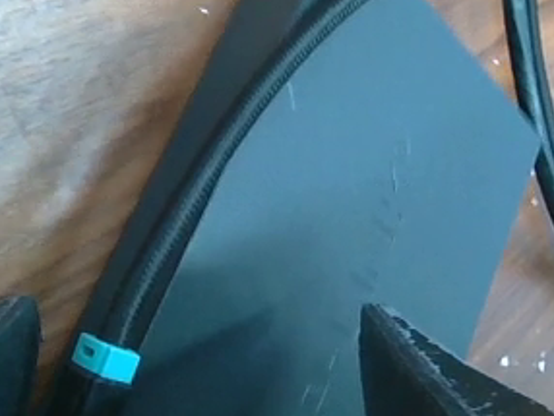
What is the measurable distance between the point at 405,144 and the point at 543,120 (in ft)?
0.293

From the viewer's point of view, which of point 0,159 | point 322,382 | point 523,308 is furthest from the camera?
point 523,308

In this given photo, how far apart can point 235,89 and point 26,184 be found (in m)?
0.048

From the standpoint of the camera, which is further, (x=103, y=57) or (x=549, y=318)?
(x=549, y=318)

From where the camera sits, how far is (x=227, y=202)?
14.8cm

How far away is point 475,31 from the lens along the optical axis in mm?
244

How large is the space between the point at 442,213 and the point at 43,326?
100 millimetres

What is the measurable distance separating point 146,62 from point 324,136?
4.2cm

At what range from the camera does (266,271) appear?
0.508ft

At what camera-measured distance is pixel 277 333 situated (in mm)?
157

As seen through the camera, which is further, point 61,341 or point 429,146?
point 429,146

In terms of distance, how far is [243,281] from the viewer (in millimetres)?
151

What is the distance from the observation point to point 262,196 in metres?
0.154

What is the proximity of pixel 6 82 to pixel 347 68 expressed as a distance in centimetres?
7.3

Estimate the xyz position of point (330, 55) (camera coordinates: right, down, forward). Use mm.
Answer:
(12, -34, 167)

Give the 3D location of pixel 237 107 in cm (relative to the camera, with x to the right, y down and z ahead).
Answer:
(-0.8, -2.0, 15.0)

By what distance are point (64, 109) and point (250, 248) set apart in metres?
0.048

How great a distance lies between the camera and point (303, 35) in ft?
0.523

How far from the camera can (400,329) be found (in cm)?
12.6

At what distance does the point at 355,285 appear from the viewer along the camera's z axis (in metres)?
0.171

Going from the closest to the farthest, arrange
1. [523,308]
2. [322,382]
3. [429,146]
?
[322,382], [429,146], [523,308]

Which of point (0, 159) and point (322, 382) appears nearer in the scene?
point (0, 159)

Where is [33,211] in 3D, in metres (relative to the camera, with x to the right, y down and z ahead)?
(-0.049, 0.001, 0.150)
